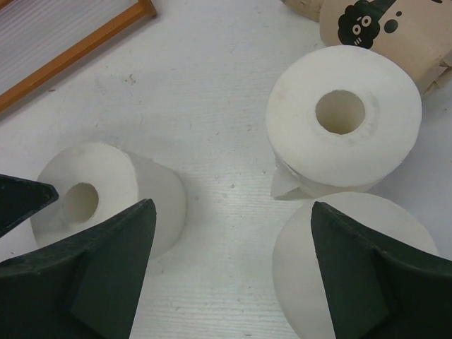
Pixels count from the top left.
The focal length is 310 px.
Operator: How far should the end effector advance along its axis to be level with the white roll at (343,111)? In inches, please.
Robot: 4
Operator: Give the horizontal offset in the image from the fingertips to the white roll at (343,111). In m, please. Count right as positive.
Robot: 0.08
